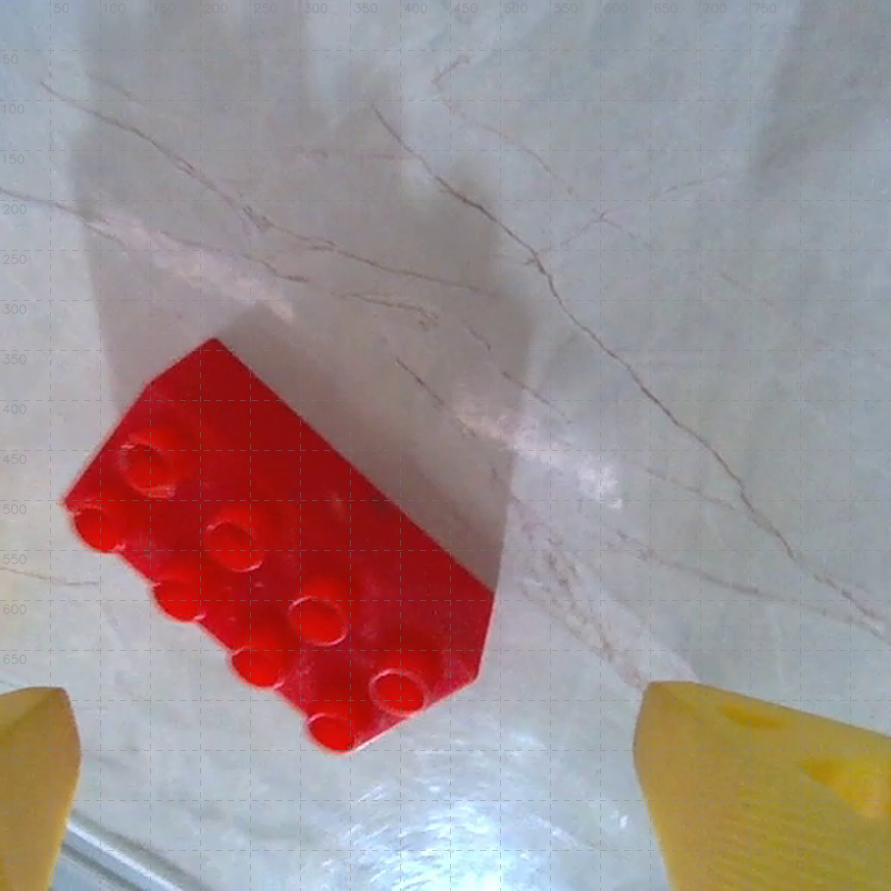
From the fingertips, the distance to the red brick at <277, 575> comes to 2.5 cm.
